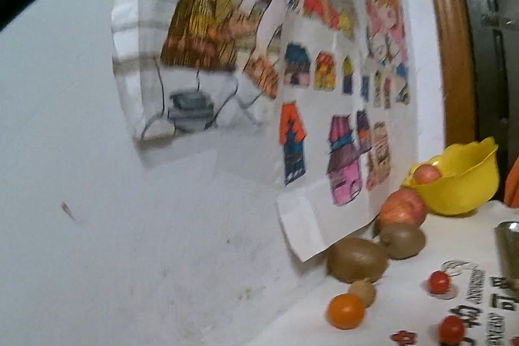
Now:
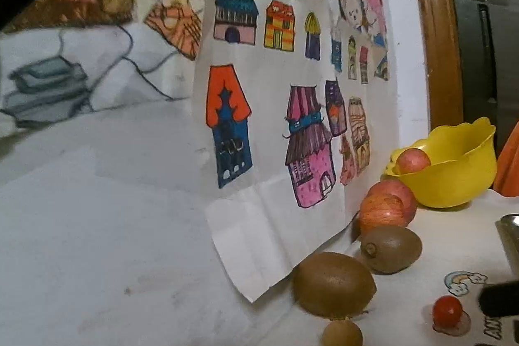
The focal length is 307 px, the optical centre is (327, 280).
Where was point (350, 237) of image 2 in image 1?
[372, 232]
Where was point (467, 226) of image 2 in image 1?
[469, 229]
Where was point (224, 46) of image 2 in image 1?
[290, 88]
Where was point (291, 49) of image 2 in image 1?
[332, 88]
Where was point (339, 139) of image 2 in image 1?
[365, 155]
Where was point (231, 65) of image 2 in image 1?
[294, 102]
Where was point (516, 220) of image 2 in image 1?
[512, 226]
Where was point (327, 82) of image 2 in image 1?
[357, 111]
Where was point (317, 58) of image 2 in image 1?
[350, 93]
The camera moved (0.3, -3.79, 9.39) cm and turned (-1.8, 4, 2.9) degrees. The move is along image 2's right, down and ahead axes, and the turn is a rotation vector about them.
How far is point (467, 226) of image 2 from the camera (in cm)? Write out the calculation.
In image 1: (469, 229)
Lens distortion: too large to triangulate
Estimated depth ≈ 42.4 cm
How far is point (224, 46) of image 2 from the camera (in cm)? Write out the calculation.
In image 1: (290, 88)
Lens distortion: too large to triangulate
Estimated depth ≈ 14.3 cm
